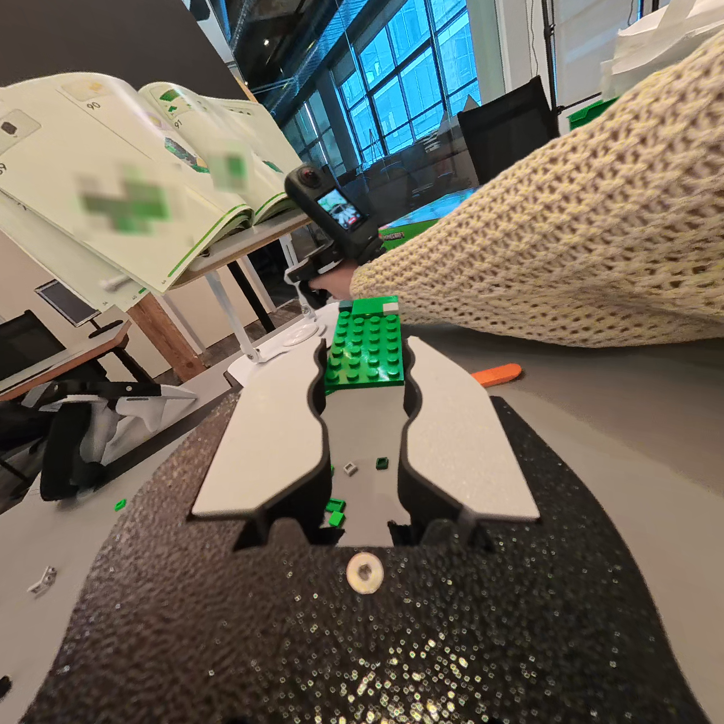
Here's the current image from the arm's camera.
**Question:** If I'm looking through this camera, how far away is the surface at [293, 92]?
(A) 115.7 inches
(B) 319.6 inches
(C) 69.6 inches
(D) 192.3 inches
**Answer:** D

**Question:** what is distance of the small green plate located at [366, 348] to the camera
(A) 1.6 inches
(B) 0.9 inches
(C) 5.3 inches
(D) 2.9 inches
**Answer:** C

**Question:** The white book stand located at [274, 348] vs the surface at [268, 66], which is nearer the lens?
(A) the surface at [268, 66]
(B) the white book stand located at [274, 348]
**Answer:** B

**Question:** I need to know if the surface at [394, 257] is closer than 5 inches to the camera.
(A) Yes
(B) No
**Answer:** B

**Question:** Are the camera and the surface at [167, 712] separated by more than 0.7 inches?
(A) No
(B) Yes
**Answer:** B

